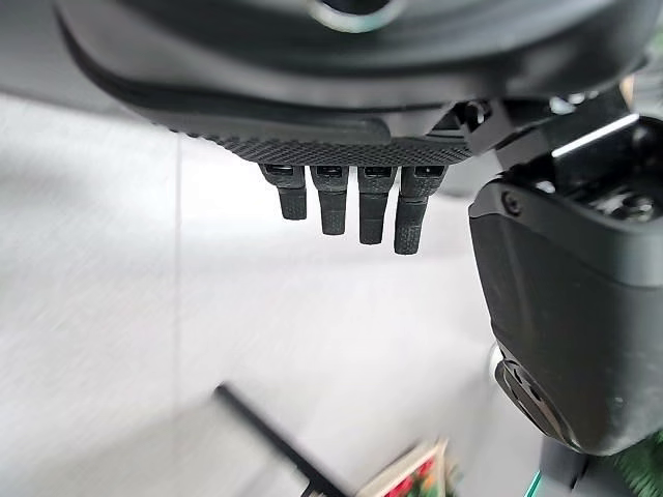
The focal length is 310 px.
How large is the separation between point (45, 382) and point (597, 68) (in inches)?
25.99

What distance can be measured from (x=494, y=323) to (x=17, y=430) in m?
0.656

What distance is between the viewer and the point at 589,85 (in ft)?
0.148

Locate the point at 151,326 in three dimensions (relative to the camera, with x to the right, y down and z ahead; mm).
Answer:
(-341, 114, 545)

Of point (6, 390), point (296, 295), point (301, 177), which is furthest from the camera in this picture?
point (296, 295)

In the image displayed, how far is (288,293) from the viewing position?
2.467 feet

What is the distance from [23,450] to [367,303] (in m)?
0.760

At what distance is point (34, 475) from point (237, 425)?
12.90 inches

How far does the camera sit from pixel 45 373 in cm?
45.1

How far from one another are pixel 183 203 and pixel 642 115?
619mm

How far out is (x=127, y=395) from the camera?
20.88 inches

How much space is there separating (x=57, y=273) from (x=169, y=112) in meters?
0.554

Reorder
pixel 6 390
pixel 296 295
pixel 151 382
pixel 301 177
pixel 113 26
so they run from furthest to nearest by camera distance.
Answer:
pixel 296 295
pixel 151 382
pixel 6 390
pixel 301 177
pixel 113 26

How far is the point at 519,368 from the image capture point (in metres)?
0.082

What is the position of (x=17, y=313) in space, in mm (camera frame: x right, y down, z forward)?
(-454, 72, 424)

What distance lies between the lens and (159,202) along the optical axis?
53.2cm

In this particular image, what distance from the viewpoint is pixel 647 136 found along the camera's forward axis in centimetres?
4.9

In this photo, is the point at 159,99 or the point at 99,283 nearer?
the point at 159,99

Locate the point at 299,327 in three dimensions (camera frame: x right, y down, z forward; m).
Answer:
(-0.122, 0.169, 0.789)

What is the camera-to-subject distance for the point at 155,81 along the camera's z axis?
52mm

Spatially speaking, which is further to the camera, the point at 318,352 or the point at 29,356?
the point at 318,352

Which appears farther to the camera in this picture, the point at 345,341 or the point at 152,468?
the point at 345,341

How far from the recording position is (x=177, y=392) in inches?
23.20
